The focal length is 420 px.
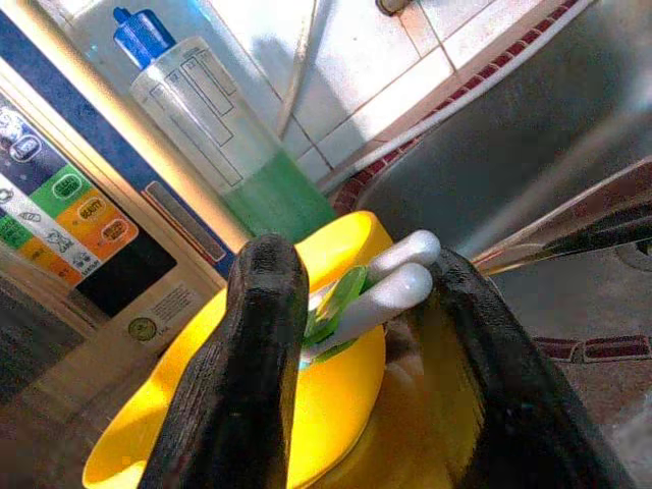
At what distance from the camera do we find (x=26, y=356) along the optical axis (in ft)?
0.895

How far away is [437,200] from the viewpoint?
1.387 feet

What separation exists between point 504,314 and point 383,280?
2.3 centimetres

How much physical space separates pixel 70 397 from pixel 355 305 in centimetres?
29.3

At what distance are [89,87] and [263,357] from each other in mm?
258

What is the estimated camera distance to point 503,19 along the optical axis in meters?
0.490

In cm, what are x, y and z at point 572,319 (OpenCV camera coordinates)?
(19.1, 6.1, 32.3)

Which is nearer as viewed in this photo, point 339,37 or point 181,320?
point 181,320

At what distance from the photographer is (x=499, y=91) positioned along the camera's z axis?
41.3cm

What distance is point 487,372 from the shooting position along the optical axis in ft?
0.197

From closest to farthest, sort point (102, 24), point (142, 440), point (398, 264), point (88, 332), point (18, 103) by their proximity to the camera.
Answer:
point (398, 264)
point (142, 440)
point (18, 103)
point (88, 332)
point (102, 24)

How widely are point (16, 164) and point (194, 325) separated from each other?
154mm

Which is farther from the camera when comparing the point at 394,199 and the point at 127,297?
the point at 394,199

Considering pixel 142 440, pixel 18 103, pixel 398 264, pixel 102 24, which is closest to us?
pixel 398 264

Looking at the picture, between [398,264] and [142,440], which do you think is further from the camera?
[142,440]

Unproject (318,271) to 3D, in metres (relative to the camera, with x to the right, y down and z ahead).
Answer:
(-0.005, 0.014, 0.194)

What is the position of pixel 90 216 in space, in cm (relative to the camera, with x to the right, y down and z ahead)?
(-15.6, -1.7, 26.5)

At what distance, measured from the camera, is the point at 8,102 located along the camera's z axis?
0.782ft

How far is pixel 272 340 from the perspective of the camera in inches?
2.51

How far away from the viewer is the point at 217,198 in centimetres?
28.7

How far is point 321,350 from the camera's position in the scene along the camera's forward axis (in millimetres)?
93

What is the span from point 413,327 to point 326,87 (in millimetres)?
416

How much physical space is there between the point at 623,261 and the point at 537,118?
0.577ft
